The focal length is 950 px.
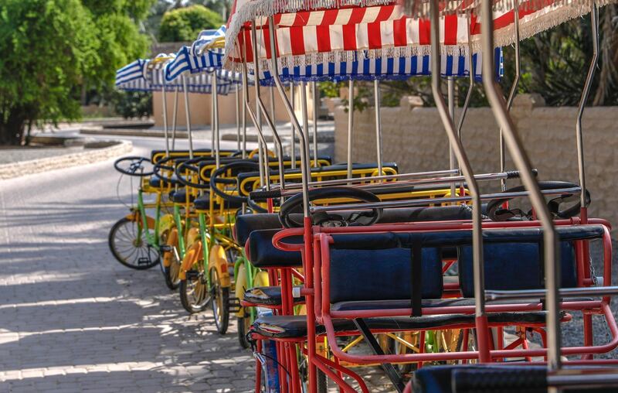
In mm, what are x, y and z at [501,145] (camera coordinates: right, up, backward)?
(1076, 282, -5328)

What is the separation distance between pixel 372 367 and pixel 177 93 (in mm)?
7148

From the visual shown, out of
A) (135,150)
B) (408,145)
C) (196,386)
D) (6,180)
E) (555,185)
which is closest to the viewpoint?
(555,185)

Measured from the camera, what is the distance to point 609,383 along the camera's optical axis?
200 cm

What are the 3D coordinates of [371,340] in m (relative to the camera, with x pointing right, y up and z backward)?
(0.25, -0.57, -3.75)

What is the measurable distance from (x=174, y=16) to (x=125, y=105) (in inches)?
293

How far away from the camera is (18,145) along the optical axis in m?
37.7

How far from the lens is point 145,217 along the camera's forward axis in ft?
33.0

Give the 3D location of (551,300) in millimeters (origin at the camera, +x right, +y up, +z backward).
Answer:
(516, -221, -2027)

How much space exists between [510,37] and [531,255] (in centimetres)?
248

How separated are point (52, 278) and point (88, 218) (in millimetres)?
5453

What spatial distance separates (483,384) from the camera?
2.04m

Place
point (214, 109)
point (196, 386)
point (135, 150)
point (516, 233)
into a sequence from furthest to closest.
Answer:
point (135, 150), point (214, 109), point (196, 386), point (516, 233)

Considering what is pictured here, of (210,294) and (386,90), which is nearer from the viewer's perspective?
(210,294)

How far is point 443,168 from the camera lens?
50.9 feet

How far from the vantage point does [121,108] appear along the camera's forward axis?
61969 mm

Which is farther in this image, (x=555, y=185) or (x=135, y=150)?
(x=135, y=150)

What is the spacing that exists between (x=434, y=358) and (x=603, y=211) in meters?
8.25

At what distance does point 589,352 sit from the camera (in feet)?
11.1

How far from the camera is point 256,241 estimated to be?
4734 mm

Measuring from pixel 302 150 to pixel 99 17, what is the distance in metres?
33.8

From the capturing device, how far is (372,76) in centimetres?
764

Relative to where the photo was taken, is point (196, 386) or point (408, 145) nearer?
point (196, 386)
